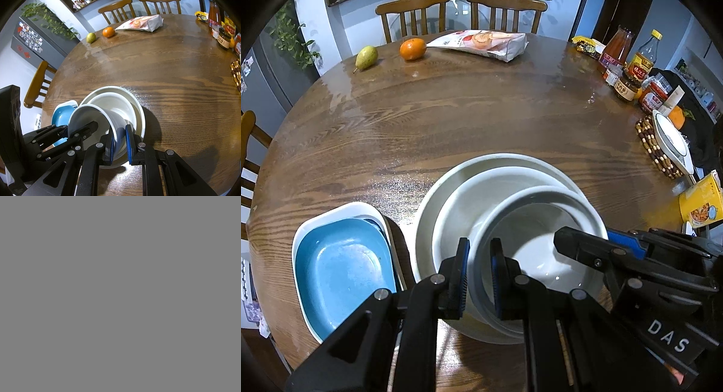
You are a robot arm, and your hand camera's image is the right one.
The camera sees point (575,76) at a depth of 33 cm.
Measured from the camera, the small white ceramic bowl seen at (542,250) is 12 cm away.
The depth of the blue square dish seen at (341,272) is 14 cm.
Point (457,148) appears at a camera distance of 22 cm.
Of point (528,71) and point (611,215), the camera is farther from point (528,71).
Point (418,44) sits 28 cm from the camera.
